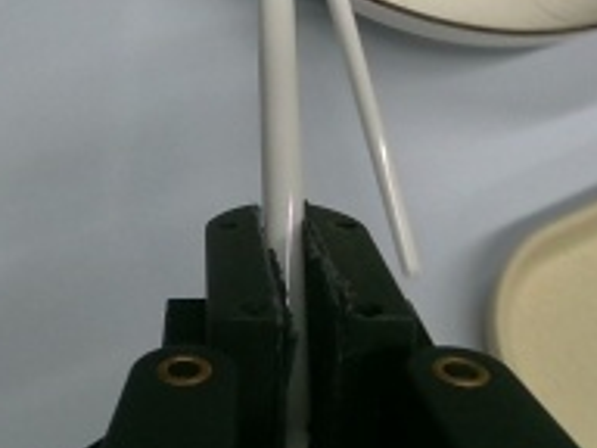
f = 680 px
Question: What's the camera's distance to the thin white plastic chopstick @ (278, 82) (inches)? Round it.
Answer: 4 inches

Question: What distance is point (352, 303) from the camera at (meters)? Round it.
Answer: 0.08 meters

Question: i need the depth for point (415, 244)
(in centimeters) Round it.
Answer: 20 centimeters

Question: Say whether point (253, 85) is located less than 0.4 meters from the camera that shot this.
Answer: Yes

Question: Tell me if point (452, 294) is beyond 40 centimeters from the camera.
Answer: No

